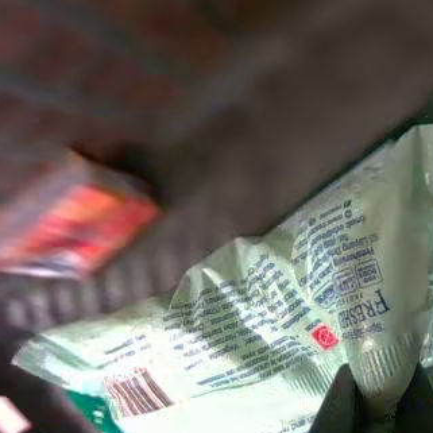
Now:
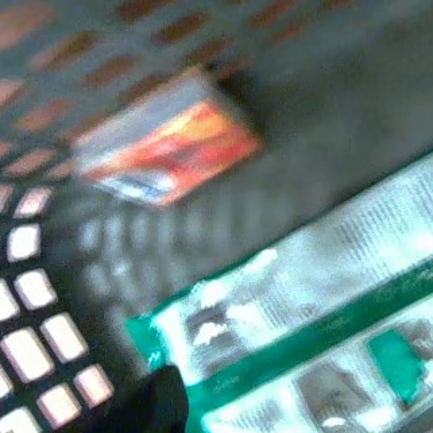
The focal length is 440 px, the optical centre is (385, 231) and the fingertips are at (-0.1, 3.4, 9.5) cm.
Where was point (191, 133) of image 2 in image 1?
[80, 213]
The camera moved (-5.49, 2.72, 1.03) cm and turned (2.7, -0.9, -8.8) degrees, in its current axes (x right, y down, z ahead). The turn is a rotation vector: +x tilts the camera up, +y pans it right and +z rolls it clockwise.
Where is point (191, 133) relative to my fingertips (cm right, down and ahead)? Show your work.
Same point in image 1: (80, 213)
Lens distortion: small
With the camera's turn undone = (80, 213) rotated by (-2.7, 0.9, 8.8) degrees = (96, 188)
Parallax in x = 96 - 191 = -95 px
Pixels from centre = 96 - 385 = -289 px
Depth = (focal length * move right - pixels from centre * move ahead) / parallax = (440 * (-5.49) - (-289) * 1.03) / (-95) = (-2415.6 - (-297.67)) / (-95) = -2117.93 / (-95) = 22.3 cm
Right of the camera = (x - centre x) * depth / focal length = (191 - 385) * 22.3 / 440 = -9.8 cm
Down from the camera = (y - centre y) * depth / focal length = (133 - 231) * 22.3 / 440 = -5.0 cm
From the fingertips = (right, down, depth) - fingertips = (-9.8, -5.0, 22.3) - (-0.1, 3.4, 9.5) = (-9.7, -8.4, 12.8) cm
Would the fingertips close on that exact spot? no
